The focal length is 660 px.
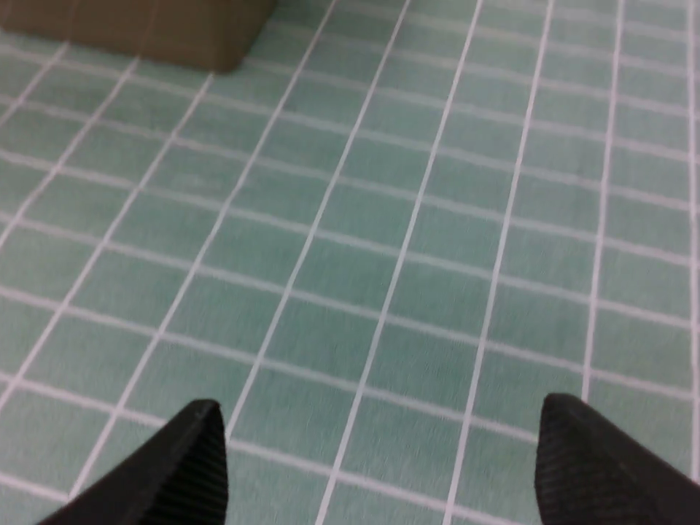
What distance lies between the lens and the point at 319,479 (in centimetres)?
26.4

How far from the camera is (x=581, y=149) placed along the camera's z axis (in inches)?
14.90

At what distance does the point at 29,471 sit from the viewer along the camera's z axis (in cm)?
26.4

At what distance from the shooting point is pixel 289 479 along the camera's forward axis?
26.4cm

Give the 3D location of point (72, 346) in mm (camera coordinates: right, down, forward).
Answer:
(-123, 37, 296)

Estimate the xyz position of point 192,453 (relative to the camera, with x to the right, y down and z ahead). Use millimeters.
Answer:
(-23, 28, 97)

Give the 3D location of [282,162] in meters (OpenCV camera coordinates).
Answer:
(-0.037, -0.055, 0.365)

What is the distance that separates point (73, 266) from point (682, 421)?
0.937 ft

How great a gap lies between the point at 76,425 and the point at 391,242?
0.543ft

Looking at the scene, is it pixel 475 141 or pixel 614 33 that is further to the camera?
pixel 614 33

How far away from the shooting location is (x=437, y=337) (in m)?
0.303

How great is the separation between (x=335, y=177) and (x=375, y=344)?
0.105m

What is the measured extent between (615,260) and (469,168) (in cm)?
9.2

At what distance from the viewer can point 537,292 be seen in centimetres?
31.9

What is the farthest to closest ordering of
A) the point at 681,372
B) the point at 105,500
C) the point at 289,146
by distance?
the point at 289,146, the point at 681,372, the point at 105,500

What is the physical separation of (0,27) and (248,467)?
329mm

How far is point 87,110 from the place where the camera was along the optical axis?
15.10 inches

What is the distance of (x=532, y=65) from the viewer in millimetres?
422

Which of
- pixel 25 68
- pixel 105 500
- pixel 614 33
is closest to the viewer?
pixel 105 500

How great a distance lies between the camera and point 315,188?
35.5 cm

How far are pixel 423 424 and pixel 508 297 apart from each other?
7.9 centimetres

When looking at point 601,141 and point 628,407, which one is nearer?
point 628,407

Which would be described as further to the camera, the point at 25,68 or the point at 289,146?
the point at 25,68
